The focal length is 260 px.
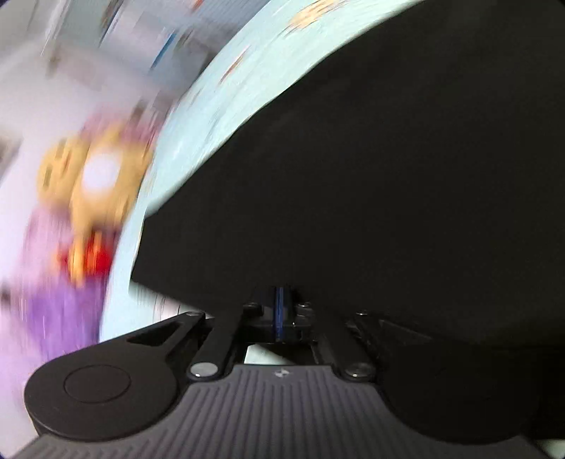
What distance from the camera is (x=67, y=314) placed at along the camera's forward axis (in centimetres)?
70.5

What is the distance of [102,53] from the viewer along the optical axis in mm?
1435

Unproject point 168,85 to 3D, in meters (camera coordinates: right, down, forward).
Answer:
(-1.000, -1.278, 1.871)

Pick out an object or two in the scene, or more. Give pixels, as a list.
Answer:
- black garment (388, 176)

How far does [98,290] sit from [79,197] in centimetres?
41.5

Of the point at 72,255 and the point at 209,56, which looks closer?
the point at 72,255

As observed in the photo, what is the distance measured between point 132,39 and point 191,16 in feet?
1.769

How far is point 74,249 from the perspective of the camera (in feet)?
2.779

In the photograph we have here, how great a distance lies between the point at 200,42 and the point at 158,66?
1.387 feet

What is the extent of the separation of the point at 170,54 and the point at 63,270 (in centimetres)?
181.1

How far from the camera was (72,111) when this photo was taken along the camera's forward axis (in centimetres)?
122.0

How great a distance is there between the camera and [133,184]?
0.969 m

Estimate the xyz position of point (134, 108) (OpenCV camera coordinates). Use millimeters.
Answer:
(-1170, -967, 1646)

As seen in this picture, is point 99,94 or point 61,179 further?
point 99,94

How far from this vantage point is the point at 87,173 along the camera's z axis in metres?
0.884

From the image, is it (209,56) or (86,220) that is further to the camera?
(209,56)

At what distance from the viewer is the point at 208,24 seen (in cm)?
147.9

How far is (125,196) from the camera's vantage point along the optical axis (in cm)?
95.0
